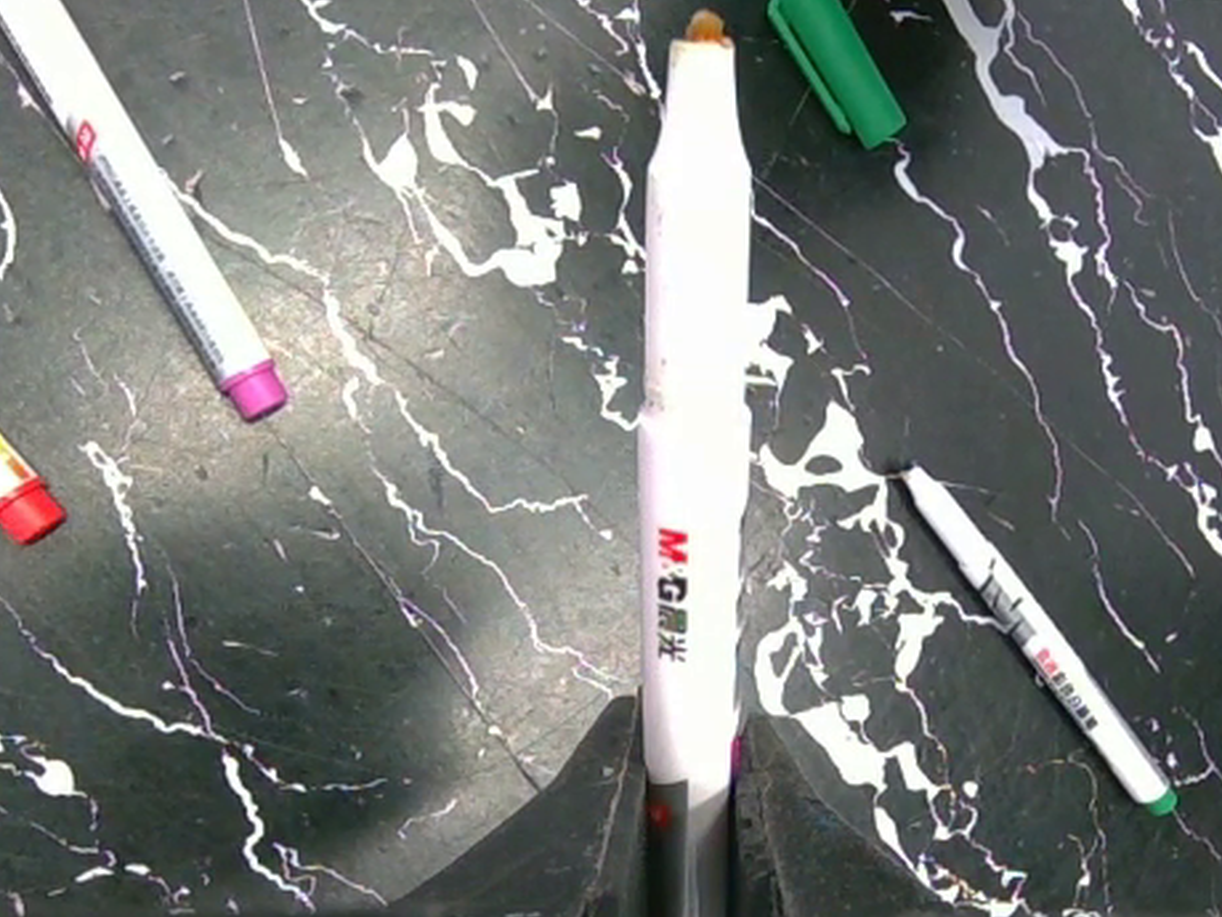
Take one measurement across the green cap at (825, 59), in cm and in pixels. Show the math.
Real size ≈ 1.4 cm
Opposite edges: (802, 72), (860, 40)
Apparent size = sqrt((860 - 802)^2 + (72 - 40)^2) = 66 px
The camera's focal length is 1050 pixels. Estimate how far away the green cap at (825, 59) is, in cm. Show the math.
Distance = focal length * real size / apparent size = 1050 * 1.4 / 66 = 22.3 cm
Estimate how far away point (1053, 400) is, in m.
0.27
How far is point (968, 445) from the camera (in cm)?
26.3
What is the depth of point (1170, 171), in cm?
28.4
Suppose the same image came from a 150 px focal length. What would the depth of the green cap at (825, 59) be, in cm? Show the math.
Distance = focal length * real size / apparent size = 150 * 1.4 / 66 = 3.2 cm
